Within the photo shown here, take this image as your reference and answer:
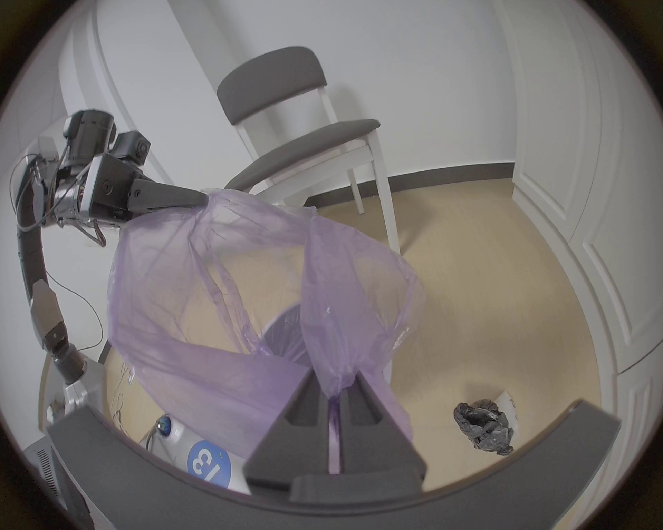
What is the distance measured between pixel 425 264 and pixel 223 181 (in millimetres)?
953

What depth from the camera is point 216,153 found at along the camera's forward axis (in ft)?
2.081

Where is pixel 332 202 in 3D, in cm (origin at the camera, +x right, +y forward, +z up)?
(0.8, 102.6, 37.6)

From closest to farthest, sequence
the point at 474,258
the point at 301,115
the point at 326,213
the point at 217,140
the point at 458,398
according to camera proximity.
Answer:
the point at 458,398
the point at 474,258
the point at 217,140
the point at 301,115
the point at 326,213

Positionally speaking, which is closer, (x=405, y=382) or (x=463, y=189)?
(x=405, y=382)

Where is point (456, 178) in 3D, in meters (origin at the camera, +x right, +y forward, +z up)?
(0.648, 0.750, 0.452)

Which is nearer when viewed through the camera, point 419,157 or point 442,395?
point 442,395

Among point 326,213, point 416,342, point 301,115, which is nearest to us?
point 416,342

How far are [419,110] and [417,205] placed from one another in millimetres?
438

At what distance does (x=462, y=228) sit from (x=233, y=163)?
983mm

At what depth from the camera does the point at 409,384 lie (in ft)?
1.128

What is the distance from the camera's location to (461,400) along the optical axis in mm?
272

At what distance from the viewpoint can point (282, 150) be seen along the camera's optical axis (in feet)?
1.245

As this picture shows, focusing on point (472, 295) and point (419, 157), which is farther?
point (419, 157)

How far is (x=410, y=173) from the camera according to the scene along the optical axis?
80.4cm

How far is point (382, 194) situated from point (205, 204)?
0.420 m

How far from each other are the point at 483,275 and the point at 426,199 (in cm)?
47.7

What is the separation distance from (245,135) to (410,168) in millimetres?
766

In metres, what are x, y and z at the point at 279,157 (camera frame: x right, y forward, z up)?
(-0.109, 0.339, 0.231)

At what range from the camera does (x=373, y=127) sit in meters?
0.313

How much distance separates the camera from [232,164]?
26.39 inches

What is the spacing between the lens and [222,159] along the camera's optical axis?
65.5cm

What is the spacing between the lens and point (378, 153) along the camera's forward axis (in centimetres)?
36.5
